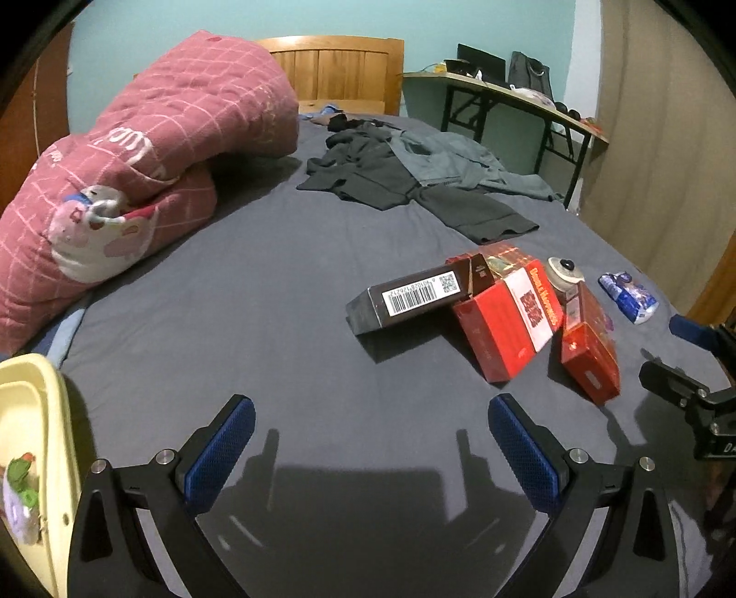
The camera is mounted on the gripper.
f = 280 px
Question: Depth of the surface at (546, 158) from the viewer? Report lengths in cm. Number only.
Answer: 152.4

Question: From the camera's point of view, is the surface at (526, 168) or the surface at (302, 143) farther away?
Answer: surface at (526, 168)

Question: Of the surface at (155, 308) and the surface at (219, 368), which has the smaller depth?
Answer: surface at (219, 368)

